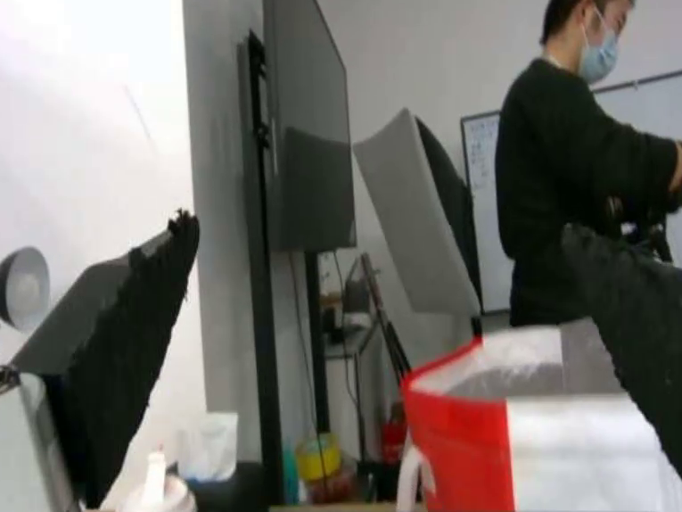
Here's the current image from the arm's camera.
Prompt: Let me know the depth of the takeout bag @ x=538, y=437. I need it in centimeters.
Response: 28.8cm

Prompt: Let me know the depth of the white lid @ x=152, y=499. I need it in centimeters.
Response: 48.9cm

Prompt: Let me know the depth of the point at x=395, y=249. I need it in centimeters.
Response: 220.4cm

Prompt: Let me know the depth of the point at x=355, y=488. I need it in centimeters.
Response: 122.5cm

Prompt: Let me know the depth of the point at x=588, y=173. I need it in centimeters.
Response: 104.2cm

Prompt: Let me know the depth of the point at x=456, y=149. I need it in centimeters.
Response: 296.8cm

